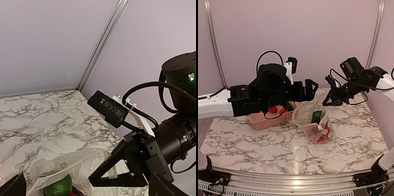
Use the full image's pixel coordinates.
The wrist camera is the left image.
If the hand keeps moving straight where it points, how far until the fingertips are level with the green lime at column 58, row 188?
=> around 11.1 centimeters
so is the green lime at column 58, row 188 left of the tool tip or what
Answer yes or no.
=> yes
